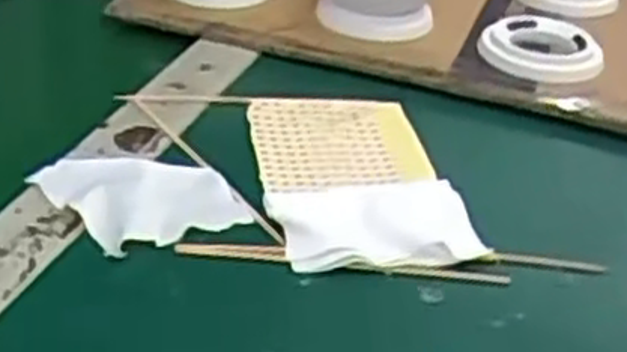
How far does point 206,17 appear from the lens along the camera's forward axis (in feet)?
2.258

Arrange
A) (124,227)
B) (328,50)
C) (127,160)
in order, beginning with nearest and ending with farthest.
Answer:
(124,227) → (127,160) → (328,50)

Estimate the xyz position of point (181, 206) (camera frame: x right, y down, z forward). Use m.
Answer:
(-0.062, 0.014, 0.506)

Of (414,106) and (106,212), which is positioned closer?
(106,212)

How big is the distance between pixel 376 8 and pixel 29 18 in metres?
0.551

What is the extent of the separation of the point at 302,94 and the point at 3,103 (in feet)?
2.420

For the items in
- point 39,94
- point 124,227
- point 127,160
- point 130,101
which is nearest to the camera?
point 124,227

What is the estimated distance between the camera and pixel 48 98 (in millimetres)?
1302

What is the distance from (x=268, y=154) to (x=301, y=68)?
0.363ft

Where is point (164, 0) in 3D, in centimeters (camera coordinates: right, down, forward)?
(-9.7, -11.4, 69.7)

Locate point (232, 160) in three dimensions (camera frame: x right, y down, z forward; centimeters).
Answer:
(-4.3, -0.8, 56.7)

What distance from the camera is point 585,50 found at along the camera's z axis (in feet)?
2.193

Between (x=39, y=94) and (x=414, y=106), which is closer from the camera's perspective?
(x=414, y=106)

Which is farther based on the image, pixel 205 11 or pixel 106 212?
pixel 205 11

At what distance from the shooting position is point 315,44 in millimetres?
669

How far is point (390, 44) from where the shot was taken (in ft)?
2.228

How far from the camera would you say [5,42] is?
115.9 centimetres

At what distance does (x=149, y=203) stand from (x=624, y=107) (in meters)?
0.468

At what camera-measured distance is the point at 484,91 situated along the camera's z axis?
642 millimetres

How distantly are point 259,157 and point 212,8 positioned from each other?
0.170 m

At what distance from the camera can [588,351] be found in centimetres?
74.2

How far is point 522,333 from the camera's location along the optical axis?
71.9cm

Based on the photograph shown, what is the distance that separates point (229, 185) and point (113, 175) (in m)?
0.057
